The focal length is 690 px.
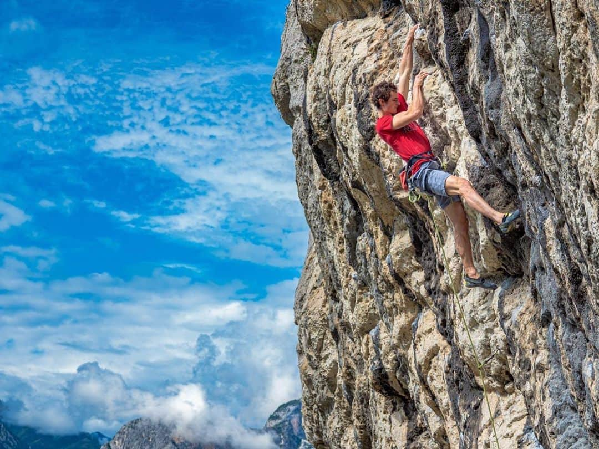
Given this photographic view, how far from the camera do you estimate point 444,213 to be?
11477 millimetres

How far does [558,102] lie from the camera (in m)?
6.95

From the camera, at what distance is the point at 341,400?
23.8 meters

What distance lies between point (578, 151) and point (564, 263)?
1829mm

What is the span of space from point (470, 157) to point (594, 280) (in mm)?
3778

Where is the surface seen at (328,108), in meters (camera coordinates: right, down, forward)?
(0.64, -2.59, 15.47)

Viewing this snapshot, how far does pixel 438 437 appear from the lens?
1477 centimetres

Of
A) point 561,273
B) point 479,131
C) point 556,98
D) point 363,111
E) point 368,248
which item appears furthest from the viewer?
point 368,248

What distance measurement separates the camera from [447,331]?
13039mm

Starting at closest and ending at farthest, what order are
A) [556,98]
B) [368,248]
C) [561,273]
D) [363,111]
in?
[556,98]
[561,273]
[363,111]
[368,248]

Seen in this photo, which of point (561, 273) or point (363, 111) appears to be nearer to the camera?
point (561, 273)

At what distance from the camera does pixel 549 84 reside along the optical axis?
7012 millimetres

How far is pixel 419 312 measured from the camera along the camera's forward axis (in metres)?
14.7

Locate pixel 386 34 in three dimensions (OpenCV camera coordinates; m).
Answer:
(1.69, -3.69, 13.43)

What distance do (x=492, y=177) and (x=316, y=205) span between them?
10839 mm

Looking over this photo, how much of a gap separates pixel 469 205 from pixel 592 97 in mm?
3991

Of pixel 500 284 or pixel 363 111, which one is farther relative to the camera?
pixel 363 111

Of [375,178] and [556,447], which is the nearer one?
[556,447]

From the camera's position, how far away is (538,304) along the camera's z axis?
9727 millimetres

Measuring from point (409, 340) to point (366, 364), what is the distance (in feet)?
11.9

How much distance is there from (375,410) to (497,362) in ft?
27.4

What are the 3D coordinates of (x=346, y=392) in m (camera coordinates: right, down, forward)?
(1.52, 5.39, 22.20)

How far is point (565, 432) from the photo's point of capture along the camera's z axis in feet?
29.3
